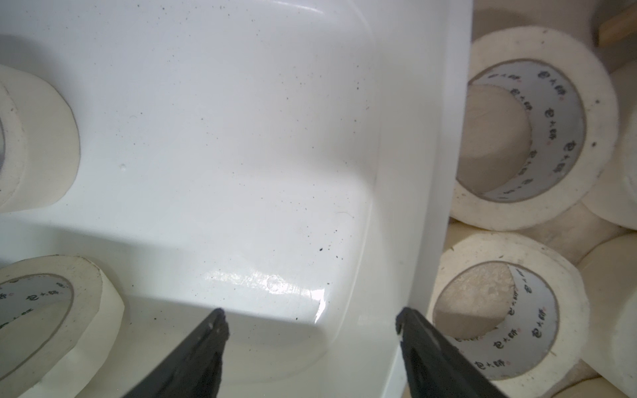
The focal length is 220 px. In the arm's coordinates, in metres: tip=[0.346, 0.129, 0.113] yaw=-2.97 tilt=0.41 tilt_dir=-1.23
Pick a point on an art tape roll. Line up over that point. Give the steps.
Art tape roll: pixel (534, 61)
Spot straight below the gripper: (324, 254)
Error right in the picture ≈ 0.125 m
Error up in the picture ≈ 0.125 m
Picture right, in the arm's axes = (cos(yaw), sin(yaw)) = (cos(-2.97), sin(-2.97)) = (-0.985, -0.171)
Picture up, in the arm's axes = (-sin(yaw), cos(yaw)) = (0.171, -0.985)
Move = error right × picture right + error up × picture up = 0.125 × (-0.985, -0.171) + 0.125 × (0.171, -0.985) = (-0.102, -0.144) m
Goal = tip + move = (0.346, 0.129) + (-0.102, -0.144) = (0.244, -0.015) m
Length of the move = √((-0.102)² + (-0.144)²) = 0.176 m
Already lined up (within 0.02 m)? 0.176 ≥ 0.02, so no
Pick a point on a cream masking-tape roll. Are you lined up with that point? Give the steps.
Cream masking-tape roll: pixel (527, 353)
Spot straight below the gripper: (324, 254)
Error right in the picture ≈ 0.147 m
Error up in the picture ≈ -0.056 m
Picture right, in the arm's axes = (cos(yaw), sin(yaw)) = (cos(-2.97), sin(-2.97)) = (-0.985, -0.171)
Picture up, in the arm's axes = (-sin(yaw), cos(yaw)) = (0.171, -0.985)
Move = error right × picture right + error up × picture up = 0.147 × (-0.985, -0.171) + (-0.056) × (0.171, -0.985) = (-0.154, 0.030) m
Goal = tip + move = (0.346, 0.129) + (-0.154, 0.030) = (0.192, 0.159) m
Length of the move = √((-0.154)² + 0.030²) = 0.157 m
Lined up (within 0.02 m)? 0.157 ≥ 0.02, so no
